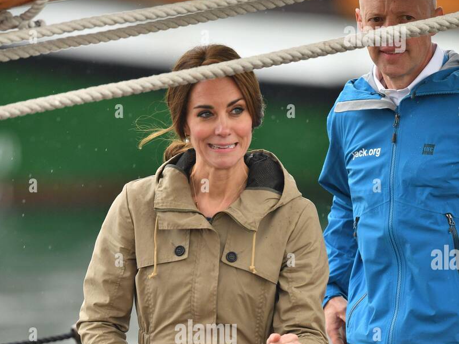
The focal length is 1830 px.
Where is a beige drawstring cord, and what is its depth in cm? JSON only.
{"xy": [155, 249], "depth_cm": 357.7}
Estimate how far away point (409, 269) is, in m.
3.831
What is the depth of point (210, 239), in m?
3.567
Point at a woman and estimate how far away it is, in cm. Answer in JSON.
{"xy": [201, 316], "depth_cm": 356.4}
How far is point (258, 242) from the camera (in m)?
3.553
